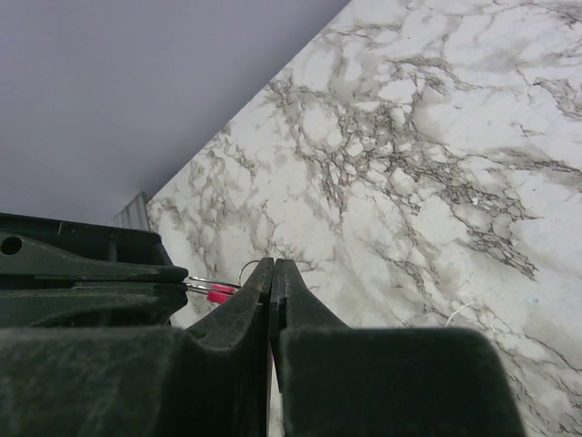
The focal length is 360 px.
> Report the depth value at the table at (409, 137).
43.0 cm
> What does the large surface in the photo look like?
It is a white surface with a grey and brown marble pattern.
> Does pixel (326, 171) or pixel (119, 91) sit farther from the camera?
pixel (119, 91)
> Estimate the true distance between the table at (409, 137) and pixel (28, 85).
59.1 cm
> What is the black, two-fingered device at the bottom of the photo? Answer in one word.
Gripper
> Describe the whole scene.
A black gripper reaches in from the bottom and left of the view, with a small red part and thin wires visible near its fingertips. Beyond it is a mostly bare surface with a marble pattern, and a plain grey area fills the upper left.
